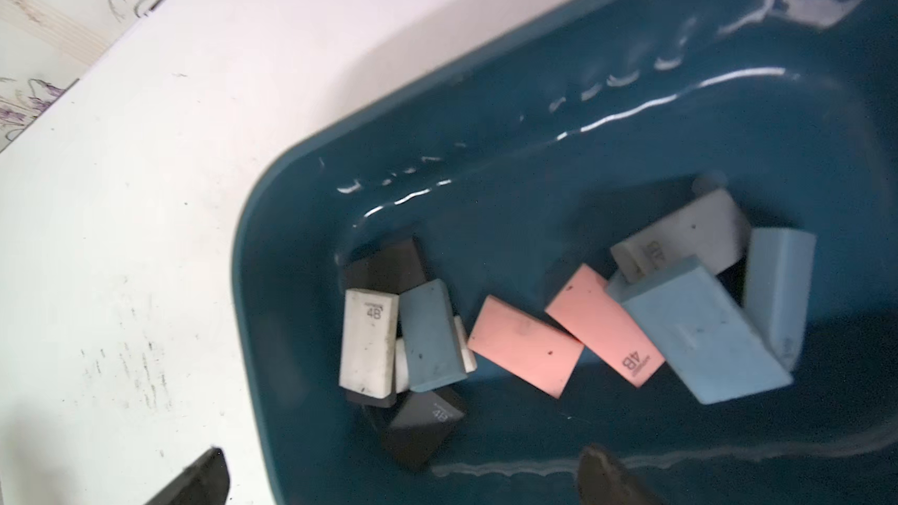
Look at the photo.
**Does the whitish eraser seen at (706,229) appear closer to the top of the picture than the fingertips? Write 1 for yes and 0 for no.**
1

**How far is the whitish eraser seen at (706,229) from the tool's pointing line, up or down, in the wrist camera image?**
up: 42mm

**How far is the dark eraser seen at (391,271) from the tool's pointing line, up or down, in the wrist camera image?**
up: 5mm

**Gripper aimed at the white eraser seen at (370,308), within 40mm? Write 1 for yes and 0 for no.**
1

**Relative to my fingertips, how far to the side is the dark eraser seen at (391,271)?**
left: 7mm

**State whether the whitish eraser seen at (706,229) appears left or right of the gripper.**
right

